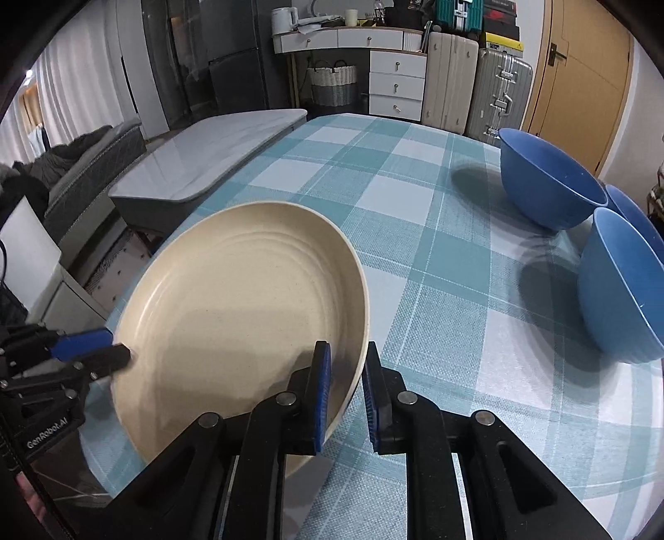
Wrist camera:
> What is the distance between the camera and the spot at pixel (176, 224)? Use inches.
20.7 inches
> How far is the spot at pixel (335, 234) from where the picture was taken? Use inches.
5.9 inches
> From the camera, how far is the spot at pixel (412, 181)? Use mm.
286 millimetres
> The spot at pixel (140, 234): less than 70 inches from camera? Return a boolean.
true
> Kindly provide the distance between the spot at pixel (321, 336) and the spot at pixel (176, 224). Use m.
0.593 metres
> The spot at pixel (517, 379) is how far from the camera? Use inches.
5.8 inches
